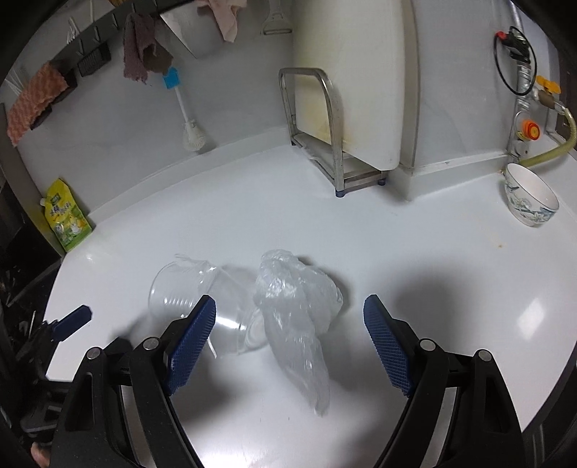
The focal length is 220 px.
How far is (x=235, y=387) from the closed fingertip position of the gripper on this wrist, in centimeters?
10.0

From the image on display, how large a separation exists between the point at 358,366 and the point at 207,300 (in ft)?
0.419

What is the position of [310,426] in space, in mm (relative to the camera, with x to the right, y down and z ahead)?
(16, 138, 127)

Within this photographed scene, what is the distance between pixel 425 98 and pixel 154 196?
51.5 centimetres

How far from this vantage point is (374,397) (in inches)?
5.24

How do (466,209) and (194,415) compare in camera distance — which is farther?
(466,209)

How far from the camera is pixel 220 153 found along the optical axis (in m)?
0.416

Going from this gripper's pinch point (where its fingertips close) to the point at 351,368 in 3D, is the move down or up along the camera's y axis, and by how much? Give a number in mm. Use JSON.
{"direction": "down", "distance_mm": 62}

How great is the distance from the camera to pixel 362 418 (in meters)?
0.124

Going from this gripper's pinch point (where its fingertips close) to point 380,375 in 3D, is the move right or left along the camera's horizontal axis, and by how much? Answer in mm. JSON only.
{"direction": "right", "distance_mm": 71}

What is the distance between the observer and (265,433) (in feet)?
0.416

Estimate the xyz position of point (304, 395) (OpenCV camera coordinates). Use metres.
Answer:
(0.011, 0.114, 0.141)

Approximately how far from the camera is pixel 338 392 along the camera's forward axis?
0.142m

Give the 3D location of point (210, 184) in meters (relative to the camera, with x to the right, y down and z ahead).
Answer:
(-0.147, -0.115, 0.385)

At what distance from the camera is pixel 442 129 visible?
21.0 centimetres

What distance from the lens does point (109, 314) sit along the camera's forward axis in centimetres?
22.5

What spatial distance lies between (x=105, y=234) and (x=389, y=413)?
22.24 inches

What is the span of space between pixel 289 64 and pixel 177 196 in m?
0.334

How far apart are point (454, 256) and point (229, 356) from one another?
0.833ft

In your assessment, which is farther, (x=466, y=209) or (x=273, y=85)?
(x=273, y=85)

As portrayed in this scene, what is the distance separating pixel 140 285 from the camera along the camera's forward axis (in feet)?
0.822

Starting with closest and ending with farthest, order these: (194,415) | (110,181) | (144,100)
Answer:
(194,415)
(144,100)
(110,181)

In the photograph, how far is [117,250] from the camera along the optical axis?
12.39 inches

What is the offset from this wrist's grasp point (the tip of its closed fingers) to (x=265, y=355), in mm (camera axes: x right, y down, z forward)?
(-22, 58, 45)

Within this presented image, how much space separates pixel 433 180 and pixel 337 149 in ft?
0.483

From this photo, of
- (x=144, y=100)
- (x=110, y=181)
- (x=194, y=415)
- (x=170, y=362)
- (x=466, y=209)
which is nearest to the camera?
(x=170, y=362)
